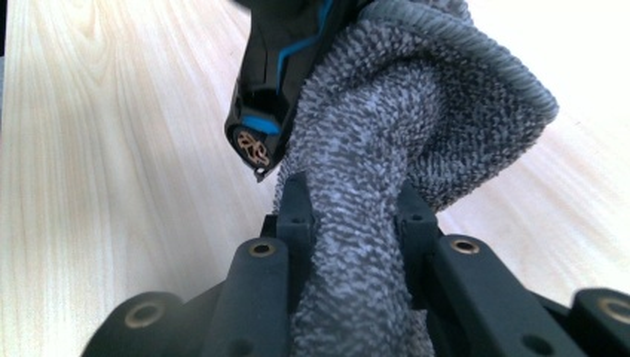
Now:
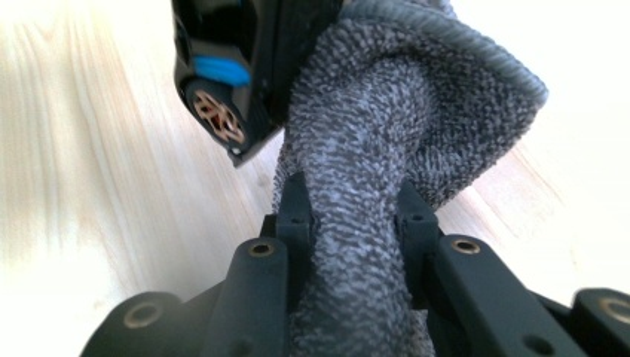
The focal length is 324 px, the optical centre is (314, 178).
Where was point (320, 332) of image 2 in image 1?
moved
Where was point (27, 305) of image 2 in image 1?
[88, 299]
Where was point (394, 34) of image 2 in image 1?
moved
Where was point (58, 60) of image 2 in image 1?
[107, 101]
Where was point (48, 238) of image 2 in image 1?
[103, 247]
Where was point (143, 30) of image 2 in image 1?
[177, 77]
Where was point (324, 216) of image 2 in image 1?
moved
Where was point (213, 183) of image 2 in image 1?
[236, 204]
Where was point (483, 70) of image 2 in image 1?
moved
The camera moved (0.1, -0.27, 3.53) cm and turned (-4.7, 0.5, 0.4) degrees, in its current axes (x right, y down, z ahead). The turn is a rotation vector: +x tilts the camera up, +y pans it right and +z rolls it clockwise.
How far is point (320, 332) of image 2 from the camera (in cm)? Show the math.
Match in image 1: it moved, so can't triangulate
Depth: about 6.7 cm
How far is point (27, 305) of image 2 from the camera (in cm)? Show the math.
Match in image 1: (88, 299)
Lens distortion: small
Without the rotation = (88, 299) rotated by (4.7, -0.5, -0.4) degrees = (91, 272)
Shift in x = 91 - 27 = 64 px
Pixels from centre = 91 - 314 = -223 px
Depth = (focal length * move right - pixels from centre * move ahead) / shift = (324 * 0.1 - (-223) * 3.53) / 64 = (32.4 - (-787.19)) / 64 = 819.59 / 64 = 12.8 cm
